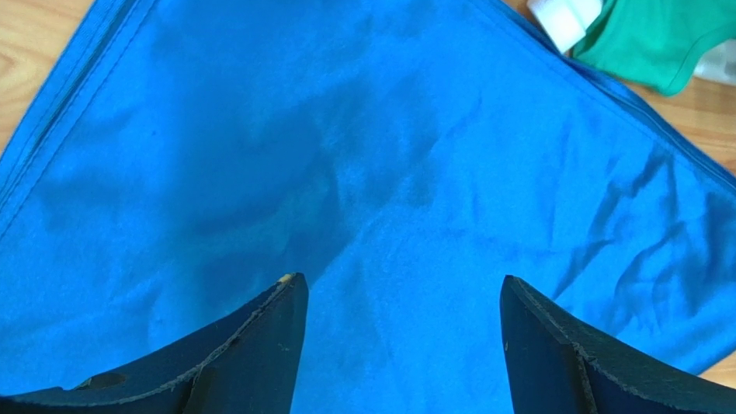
[request] What is the true 3D distance from the spot at (503, 0) to the spot at (244, 73)? Answer in a sentence.
[reply] I'd say 14.0 cm.
[request] What is the true 3D distance from the spot at (15, 237) to the spot at (498, 242)? Answer in a sentence.
[reply] I'd say 20.7 cm.
[request] What is the true 3D distance from the spot at (390, 398) to the spot at (317, 127)? Answer in a sentence.
[reply] I'd say 13.1 cm.
[request] whether the spot at (244, 73) is farther from the viewer than the spot at (503, 0)
Answer yes or no.
[reply] No
[request] How far from the camera would you say the spot at (498, 242) is? Answer in a sentence.
[reply] That's 25.6 cm.
